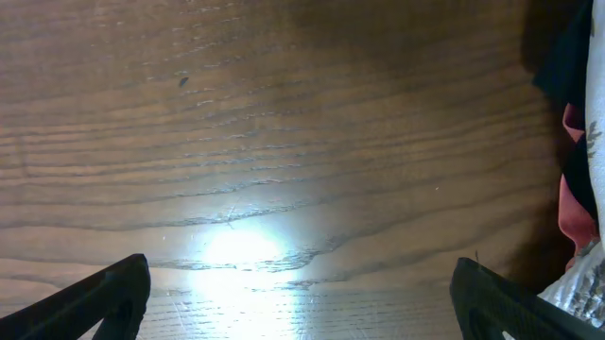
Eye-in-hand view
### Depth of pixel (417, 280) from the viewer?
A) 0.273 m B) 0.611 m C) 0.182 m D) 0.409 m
C

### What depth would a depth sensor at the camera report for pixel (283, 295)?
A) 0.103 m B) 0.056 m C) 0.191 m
C

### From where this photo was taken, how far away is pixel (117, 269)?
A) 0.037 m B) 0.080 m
B

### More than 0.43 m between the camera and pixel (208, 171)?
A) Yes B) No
B

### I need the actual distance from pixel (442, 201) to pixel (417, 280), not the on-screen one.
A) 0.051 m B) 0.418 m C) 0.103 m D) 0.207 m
A

